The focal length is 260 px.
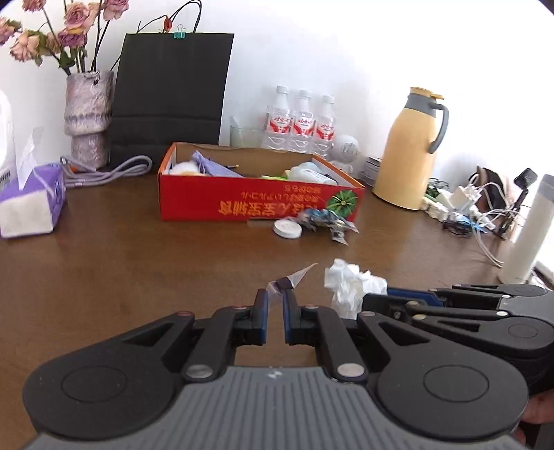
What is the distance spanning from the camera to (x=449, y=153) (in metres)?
0.815

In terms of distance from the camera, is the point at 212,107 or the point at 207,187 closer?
the point at 207,187

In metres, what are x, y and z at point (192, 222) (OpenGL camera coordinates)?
(-0.119, 0.014, -0.358)

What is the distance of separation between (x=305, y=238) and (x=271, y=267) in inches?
3.74

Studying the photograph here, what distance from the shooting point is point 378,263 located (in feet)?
1.138

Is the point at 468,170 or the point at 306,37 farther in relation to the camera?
the point at 468,170

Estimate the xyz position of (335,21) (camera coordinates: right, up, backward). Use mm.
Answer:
(166, 580, -522)

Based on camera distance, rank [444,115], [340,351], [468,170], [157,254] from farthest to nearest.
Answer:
[468,170], [444,115], [157,254], [340,351]

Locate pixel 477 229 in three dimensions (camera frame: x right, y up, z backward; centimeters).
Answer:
(58.7, 0.7, -58.1)

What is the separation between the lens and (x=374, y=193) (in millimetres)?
649

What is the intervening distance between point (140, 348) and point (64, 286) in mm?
227

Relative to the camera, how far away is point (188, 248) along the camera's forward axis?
0.304 m

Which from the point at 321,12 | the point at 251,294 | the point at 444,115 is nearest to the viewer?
the point at 251,294

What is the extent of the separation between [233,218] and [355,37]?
0.632 metres

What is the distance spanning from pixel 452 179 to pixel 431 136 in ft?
1.705

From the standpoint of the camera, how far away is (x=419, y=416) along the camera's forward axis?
0.118 ft

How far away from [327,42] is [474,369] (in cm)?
75.6

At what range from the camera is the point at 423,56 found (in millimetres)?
605

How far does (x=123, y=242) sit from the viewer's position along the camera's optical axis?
0.944 ft

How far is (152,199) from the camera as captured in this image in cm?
40.6

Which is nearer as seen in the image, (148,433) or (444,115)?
(148,433)

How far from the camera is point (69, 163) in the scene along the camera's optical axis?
44.6cm

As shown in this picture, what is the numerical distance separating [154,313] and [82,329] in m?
0.072
